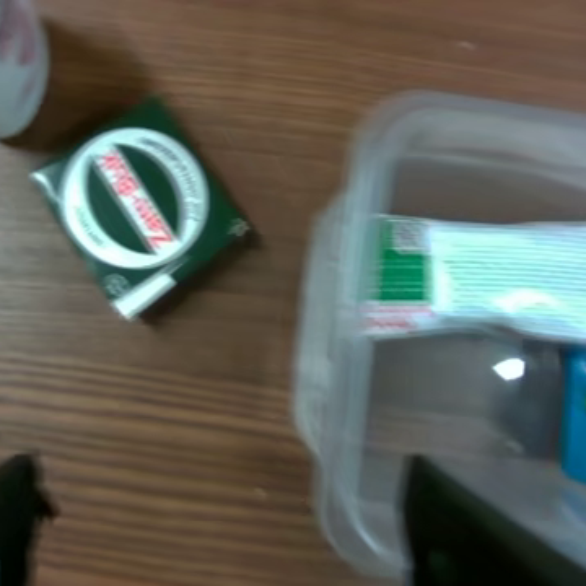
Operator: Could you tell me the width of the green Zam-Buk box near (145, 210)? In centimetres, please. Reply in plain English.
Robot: A grasp on the green Zam-Buk box near (145, 210) requires a jaw opening of about 6.1 centimetres.
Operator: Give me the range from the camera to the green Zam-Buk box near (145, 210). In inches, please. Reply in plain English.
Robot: The range from the camera to the green Zam-Buk box near (145, 210) is 8.6 inches.
